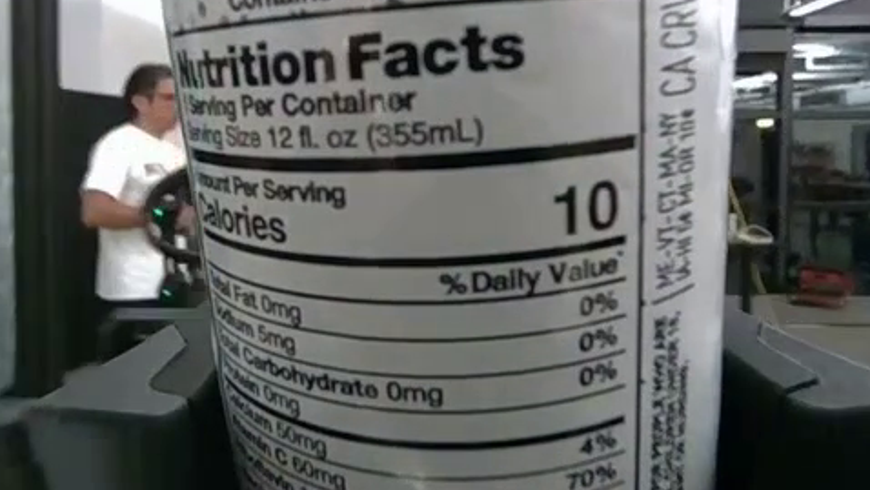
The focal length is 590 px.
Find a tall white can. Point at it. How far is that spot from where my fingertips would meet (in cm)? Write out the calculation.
Where the fingertips would meet: at (460, 279), depth ~ 10.9 cm
Tall white can: at (450, 17), depth ~ 4.8 cm
Forward = object depth - fingertip depth = 4.8 - 10.9 = -6.1 cm
Right of the fingertips ~ -0.7 cm
Down from the fingertips ~ -3.2 cm
Distance = sqrt(forward**2 + right**2 + down**2) = sqrt((-6.1)**2 + (-0.7)**2 + (-3.2)**2) = 6.9 cm
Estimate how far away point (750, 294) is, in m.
4.57
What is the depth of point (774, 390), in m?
0.06
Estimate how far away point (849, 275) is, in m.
4.82
